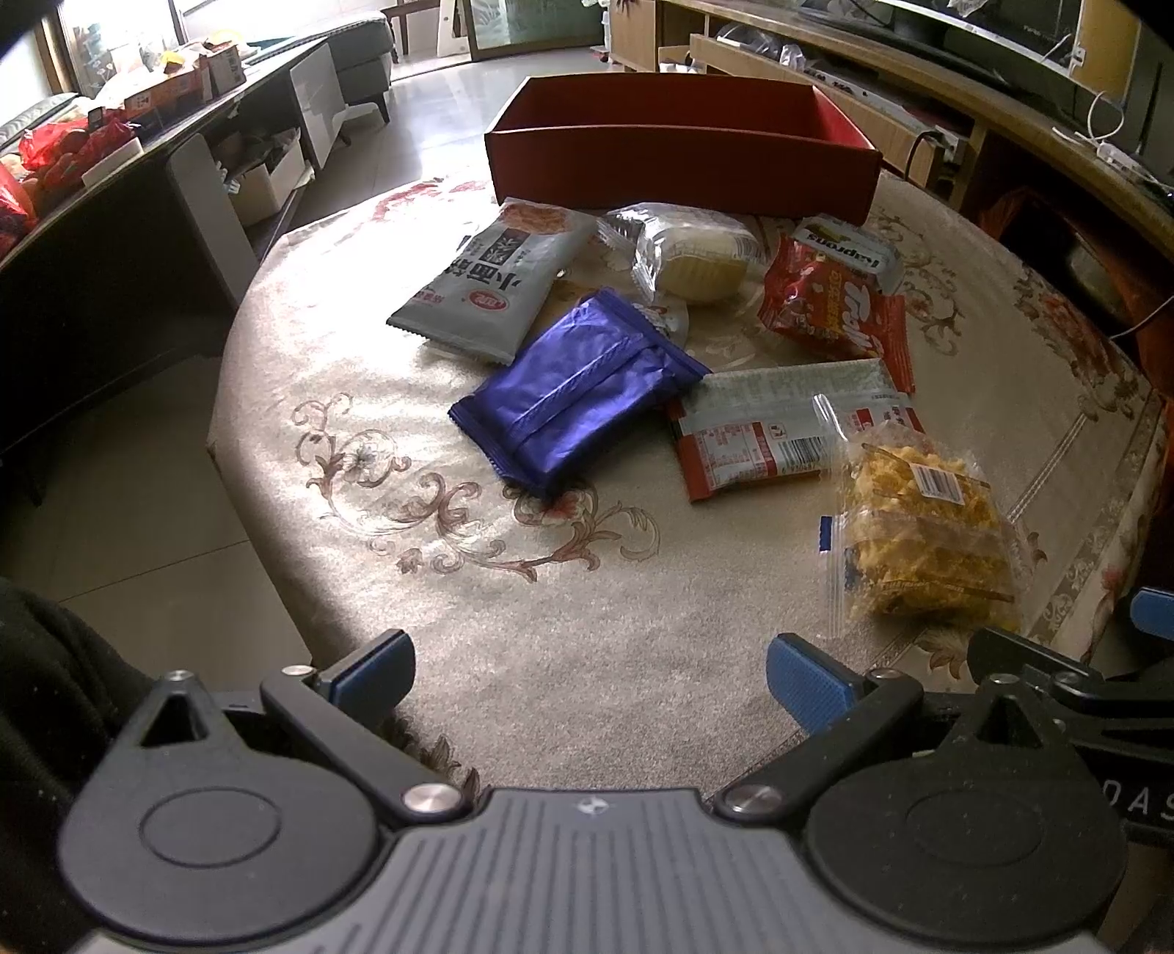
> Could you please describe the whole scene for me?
A table with a floral-patterned cloth stands in a room, holding various wrapped items and an open red box at the far side. Black gripper fingers with blue pads reach in from the bottom of the view. Cluttered furniture lines both sides of the room, with a pale tiled floor visible beyond the table.
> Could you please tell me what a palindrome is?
A palindrome is a word or phrase that reads the same forwards and backwards, such as "level".
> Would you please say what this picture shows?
It shows several packaged snacks and an open red box on a cloth-covered table, with a gripper in the foreground.
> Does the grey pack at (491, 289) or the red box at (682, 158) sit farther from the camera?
red box
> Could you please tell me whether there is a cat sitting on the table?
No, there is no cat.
